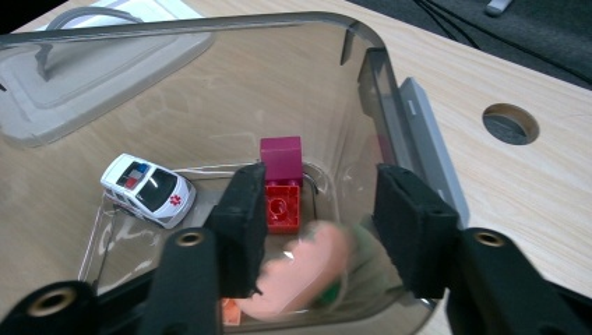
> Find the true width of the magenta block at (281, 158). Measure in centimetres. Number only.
3.0
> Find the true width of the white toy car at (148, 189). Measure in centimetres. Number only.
4.0
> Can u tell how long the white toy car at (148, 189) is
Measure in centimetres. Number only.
6.7
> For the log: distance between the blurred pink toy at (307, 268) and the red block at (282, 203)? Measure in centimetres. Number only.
5.0
